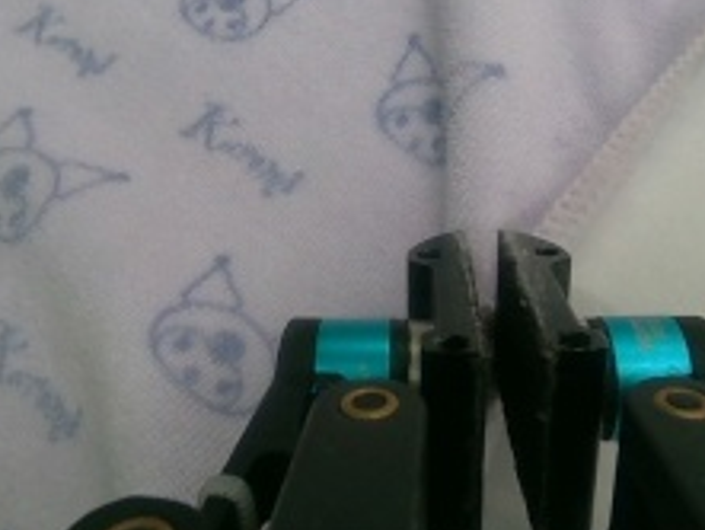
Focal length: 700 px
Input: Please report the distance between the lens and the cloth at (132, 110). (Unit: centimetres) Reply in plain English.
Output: In camera coordinates, the cloth at (132, 110) has a depth of 14.1 cm.
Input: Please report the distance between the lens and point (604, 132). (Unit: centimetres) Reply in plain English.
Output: In camera coordinates, point (604, 132) has a depth of 12.7 cm.
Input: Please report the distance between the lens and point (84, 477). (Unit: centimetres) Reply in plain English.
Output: In camera coordinates, point (84, 477) has a depth of 10.0 cm.
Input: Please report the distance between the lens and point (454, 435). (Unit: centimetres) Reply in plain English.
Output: In camera coordinates, point (454, 435) has a depth of 7.8 cm.
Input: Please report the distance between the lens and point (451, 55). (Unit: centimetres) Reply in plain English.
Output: In camera coordinates, point (451, 55) has a depth of 14.1 cm.
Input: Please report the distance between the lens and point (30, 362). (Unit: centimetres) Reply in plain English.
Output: In camera coordinates, point (30, 362) has a depth of 11.1 cm.
